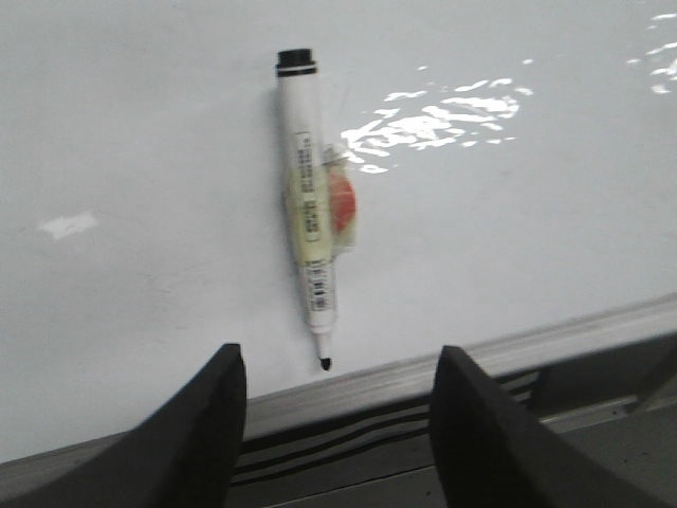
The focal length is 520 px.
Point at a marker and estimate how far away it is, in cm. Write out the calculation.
Position in the image: (309, 211)
Endpoints: (295, 50), (322, 368)
Apparent size = √((322 − 295)² + (368 − 50)²) = 319 px
Actual size ≈ 13.6 cm
Depth = focal length × actual size / apparent size = 520 × 13.6 / 319 = 22.2 cm
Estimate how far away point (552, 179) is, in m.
0.235
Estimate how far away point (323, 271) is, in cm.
21.4
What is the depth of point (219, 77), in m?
0.211
